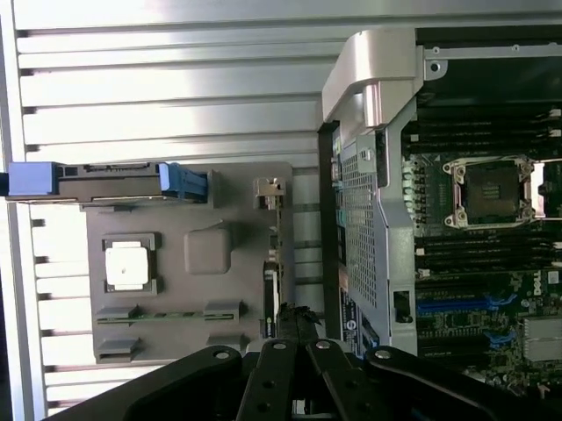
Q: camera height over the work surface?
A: The camera is at 37.6 centimeters.
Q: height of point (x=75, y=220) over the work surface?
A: Its height is 0.0 centimeters.
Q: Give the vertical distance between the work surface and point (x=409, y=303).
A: It's 16.5 centimeters up.
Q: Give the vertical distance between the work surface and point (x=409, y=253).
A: Its height is 16.7 centimeters.
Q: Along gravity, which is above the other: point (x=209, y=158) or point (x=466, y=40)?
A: Point (x=466, y=40) is higher.
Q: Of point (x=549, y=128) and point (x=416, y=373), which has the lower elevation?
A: Point (x=549, y=128) is lower.
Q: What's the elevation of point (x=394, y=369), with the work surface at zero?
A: It's 28.3 centimeters up.
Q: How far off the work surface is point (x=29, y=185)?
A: Its height is 16.2 centimeters.
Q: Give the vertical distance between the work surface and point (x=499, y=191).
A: It's 1.5 centimeters up.
